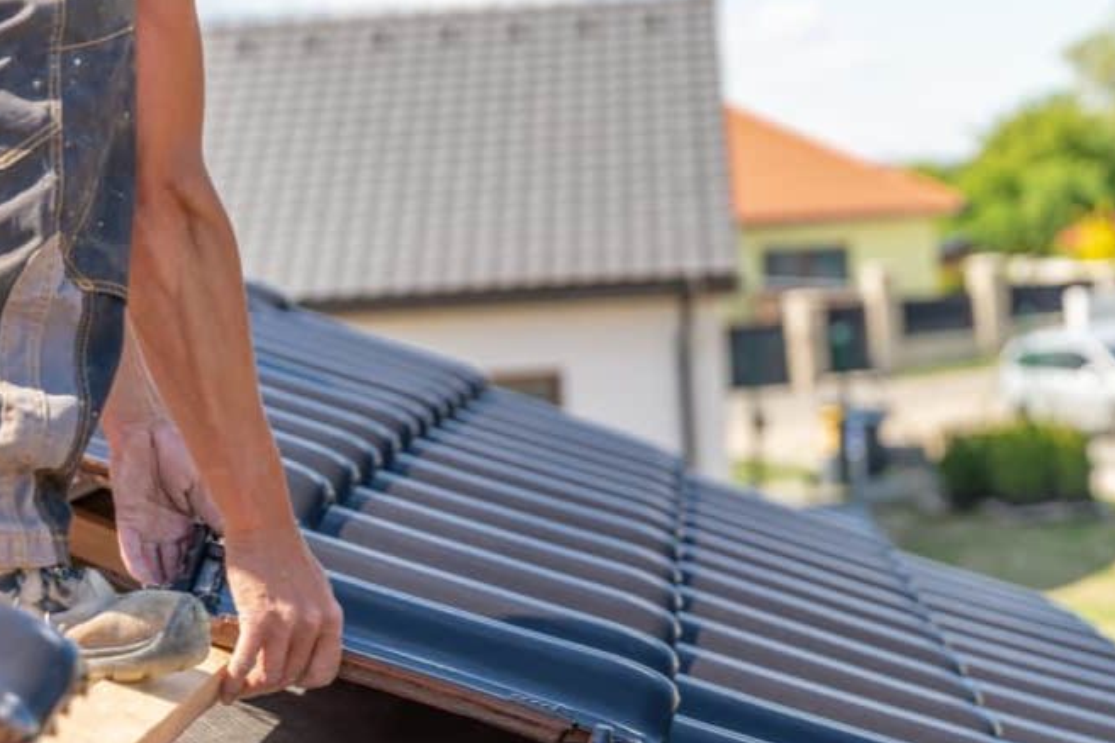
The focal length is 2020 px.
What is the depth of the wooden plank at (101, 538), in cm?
279.5
